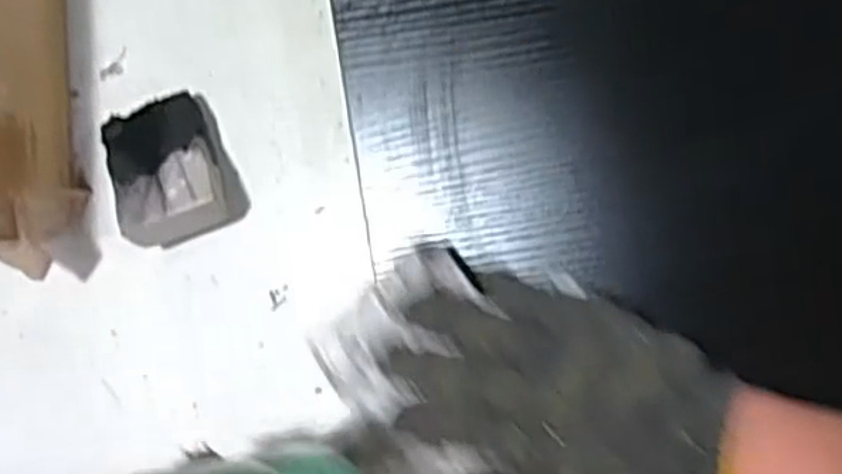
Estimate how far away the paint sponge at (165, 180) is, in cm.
44.9
